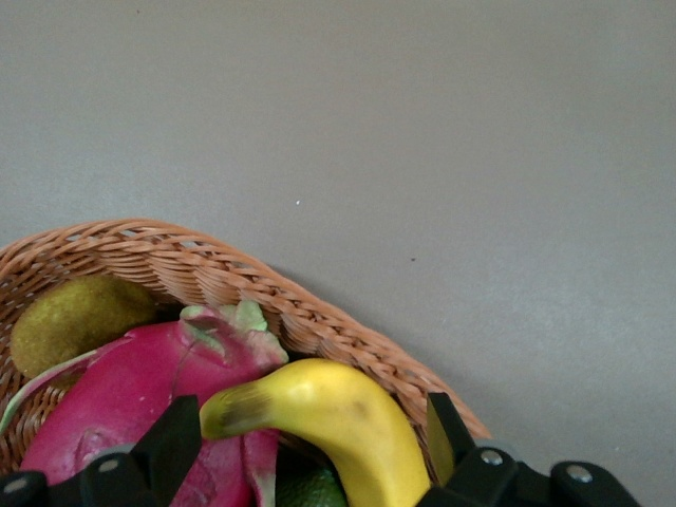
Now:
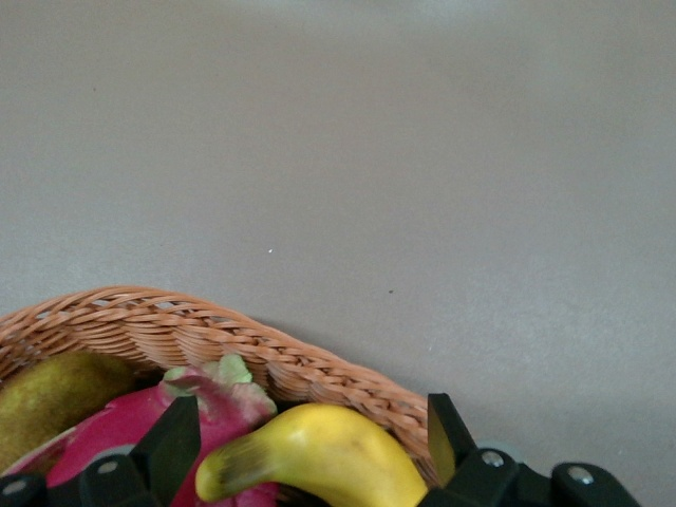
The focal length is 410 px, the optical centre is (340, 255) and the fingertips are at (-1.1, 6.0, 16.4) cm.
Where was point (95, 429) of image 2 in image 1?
[115, 356]
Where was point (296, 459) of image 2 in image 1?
[297, 412]
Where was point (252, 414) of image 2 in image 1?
[265, 361]
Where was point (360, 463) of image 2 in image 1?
[359, 423]
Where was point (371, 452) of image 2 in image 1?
[371, 414]
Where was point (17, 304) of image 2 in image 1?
[50, 223]
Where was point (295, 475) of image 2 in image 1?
[294, 426]
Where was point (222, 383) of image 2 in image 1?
[238, 328]
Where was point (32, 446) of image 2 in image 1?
[54, 356]
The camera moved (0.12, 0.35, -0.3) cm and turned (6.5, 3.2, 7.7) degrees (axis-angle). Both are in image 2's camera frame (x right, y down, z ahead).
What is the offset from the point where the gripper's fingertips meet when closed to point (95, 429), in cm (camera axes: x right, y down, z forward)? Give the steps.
Match in image 1: (115, 356)
Lens distortion: small, but the point shifts too little to triangulate reliably
Depth by eye ≈ 17.0 cm
Right of the camera ≈ -10.3 cm
Down from the camera ≈ 7.3 cm
From the fingertips = (right, down, depth) − fingertips = (-10.3, 7.3, 17.0) − (-1.1, 6.0, 16.4) = (-9.2, 1.3, 0.6) cm
Is that point where the fingertips would close? no
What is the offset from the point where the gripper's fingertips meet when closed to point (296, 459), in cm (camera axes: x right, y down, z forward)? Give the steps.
Match in image 1: (297, 412)
Lens distortion: small, but the point shifts too little to triangulate reliably
Depth by eye ≈ 16.3 cm
Right of the camera = (x − centre x) × depth ÷ focal length = (296 − 340) × 16.3 ÷ 410 = -1.7 cm
Down from the camera = (y − centre y) × depth ÷ focal length = (459 − 255) × 16.3 ÷ 410 = 8.1 cm
From the fingertips = (right, down, depth) − fingertips = (-1.7, 8.1, 16.3) − (-1.1, 6.0, 16.4) = (-0.6, 2.1, -0.1) cm
Is that point where the fingertips would close? no
